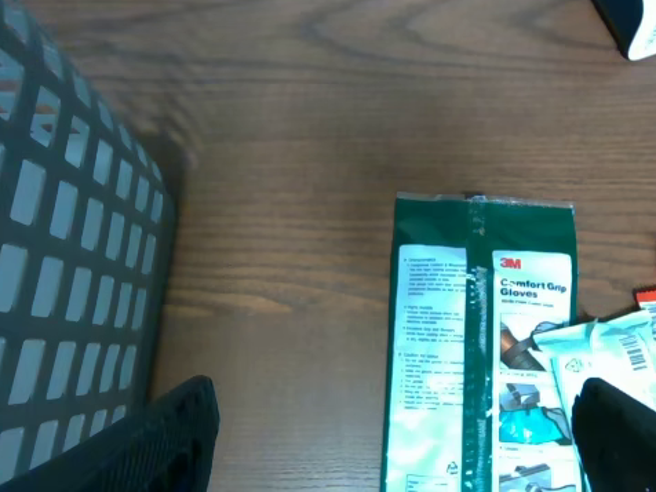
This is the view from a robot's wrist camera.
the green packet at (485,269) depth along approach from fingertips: 22cm.
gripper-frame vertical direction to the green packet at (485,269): Down.
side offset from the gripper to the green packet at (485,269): Right by 7cm.
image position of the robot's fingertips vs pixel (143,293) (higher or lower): Lower.
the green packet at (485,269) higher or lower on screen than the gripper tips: Higher.
